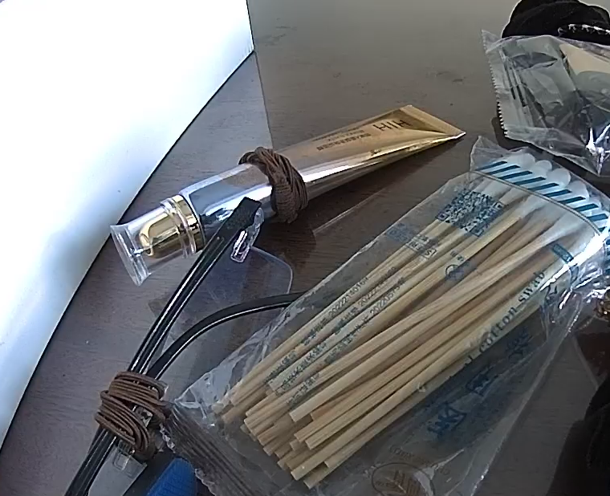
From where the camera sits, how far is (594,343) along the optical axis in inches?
4.78

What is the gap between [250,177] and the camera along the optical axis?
6.31 inches

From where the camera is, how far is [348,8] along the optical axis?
32.9cm

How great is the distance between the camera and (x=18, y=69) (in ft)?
0.422

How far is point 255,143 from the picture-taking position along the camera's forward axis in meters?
0.214

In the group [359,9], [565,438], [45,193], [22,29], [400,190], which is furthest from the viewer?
[359,9]

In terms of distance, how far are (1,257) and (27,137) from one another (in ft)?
0.122

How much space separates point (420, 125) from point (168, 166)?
0.110 m

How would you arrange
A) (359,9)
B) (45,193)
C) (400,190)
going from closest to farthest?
(45,193)
(400,190)
(359,9)

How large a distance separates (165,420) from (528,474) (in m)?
0.086

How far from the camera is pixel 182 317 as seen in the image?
0.152 meters

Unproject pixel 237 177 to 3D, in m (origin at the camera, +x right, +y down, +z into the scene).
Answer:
(-0.022, -0.023, 0.161)

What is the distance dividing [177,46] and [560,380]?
207 mm

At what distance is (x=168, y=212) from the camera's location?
15.1 centimetres

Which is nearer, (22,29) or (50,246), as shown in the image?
(22,29)

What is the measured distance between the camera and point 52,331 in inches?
6.15

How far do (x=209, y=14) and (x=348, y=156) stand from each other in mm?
125

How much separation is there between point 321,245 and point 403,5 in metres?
0.246

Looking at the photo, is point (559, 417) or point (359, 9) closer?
point (559, 417)

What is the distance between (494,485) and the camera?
0.329ft

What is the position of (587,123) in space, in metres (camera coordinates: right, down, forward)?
(0.078, -0.038, 0.122)

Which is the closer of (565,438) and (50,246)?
(565,438)

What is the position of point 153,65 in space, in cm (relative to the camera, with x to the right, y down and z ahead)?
(-6.7, -7.9, 19.8)
